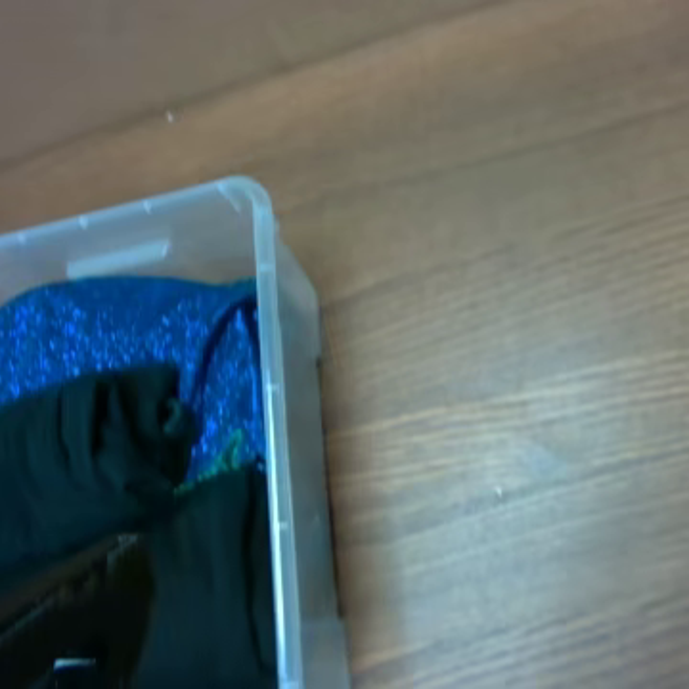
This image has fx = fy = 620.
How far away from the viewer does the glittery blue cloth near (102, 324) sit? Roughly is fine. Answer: 17in
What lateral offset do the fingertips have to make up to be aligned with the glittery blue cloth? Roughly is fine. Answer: 9in to the left
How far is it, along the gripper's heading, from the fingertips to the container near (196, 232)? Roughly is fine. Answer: 15in
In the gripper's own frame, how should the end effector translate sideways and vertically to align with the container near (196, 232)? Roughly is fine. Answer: 7in to the left; 2in down
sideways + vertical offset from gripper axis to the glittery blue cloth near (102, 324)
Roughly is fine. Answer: 9in to the left; 4in down
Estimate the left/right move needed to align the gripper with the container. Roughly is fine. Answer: 7in to the left
